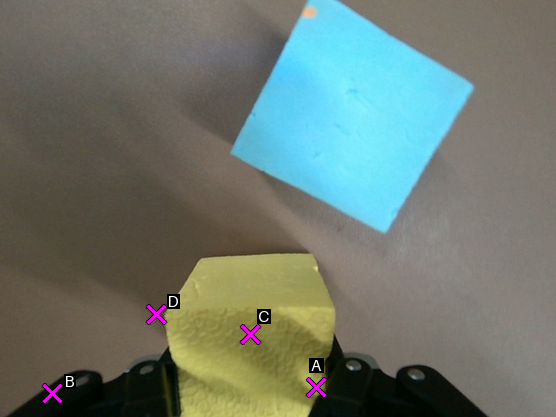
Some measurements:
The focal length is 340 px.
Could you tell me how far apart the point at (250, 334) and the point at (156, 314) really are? 87 millimeters.
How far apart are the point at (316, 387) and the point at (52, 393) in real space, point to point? 84 millimeters.
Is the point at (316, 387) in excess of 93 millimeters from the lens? Yes.
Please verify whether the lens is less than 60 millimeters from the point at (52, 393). No.
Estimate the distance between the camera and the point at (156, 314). 181 millimeters.
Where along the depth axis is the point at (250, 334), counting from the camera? 115 millimeters.
